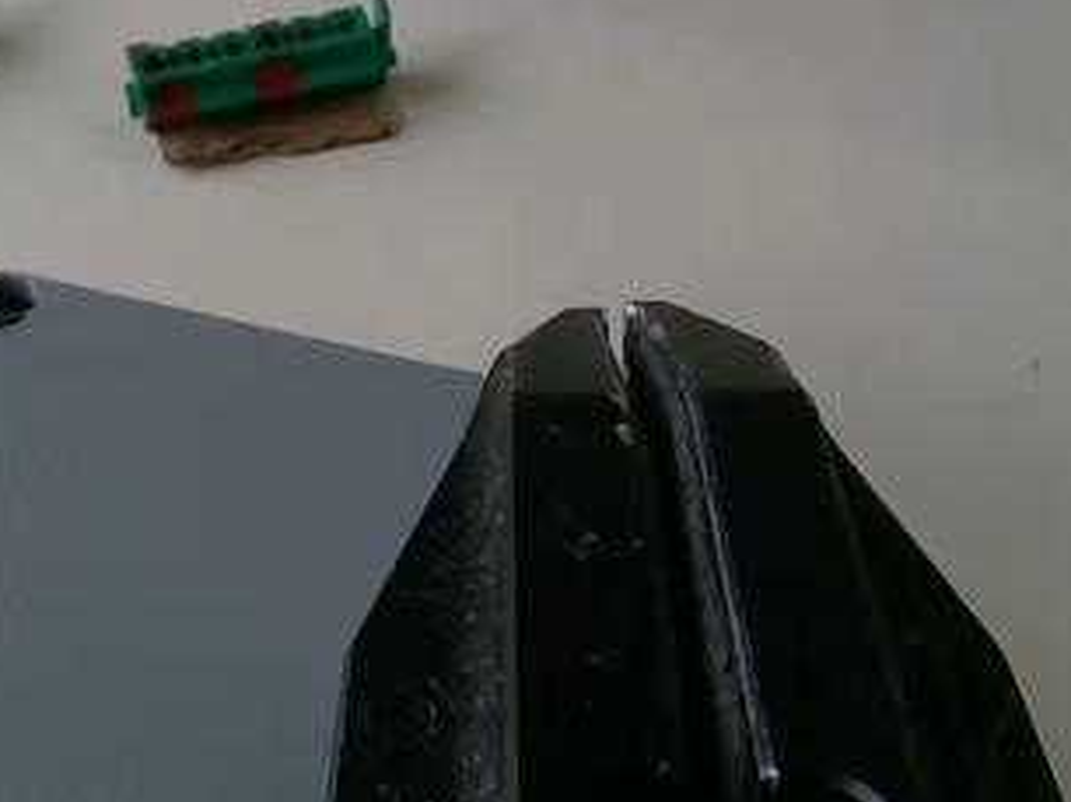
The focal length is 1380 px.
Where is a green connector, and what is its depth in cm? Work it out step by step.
Position in the image: (274, 61)
Edge pixels: (128, 91), (389, 38)
Size in pixels = √((389 − 128)² + (91 − 38)²) = 266 px
Actual size ≈ 4.6 cm
Depth = focal length × actual size / size in pixels = 1380 × 4.6 / 266 = 23.9 cm
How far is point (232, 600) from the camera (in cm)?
12.6
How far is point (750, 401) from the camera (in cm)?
7.5
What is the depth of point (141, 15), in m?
0.261
